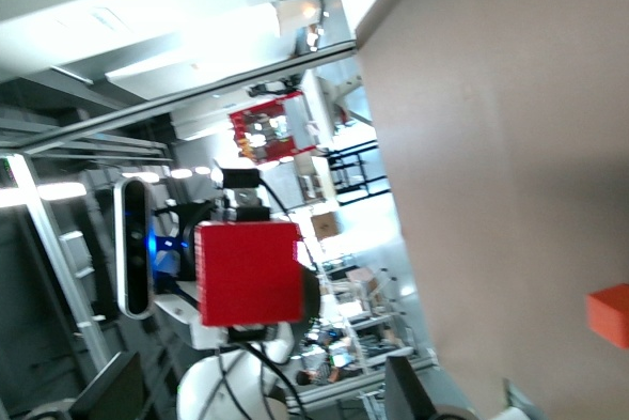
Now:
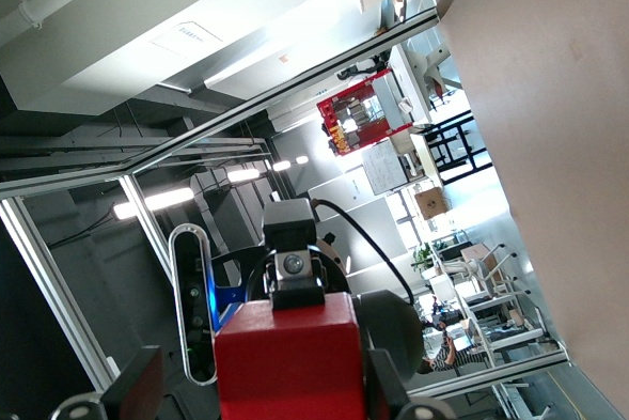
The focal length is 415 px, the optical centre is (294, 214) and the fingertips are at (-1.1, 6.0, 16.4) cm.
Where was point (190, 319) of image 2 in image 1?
[131, 257]
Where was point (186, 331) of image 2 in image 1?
[127, 269]
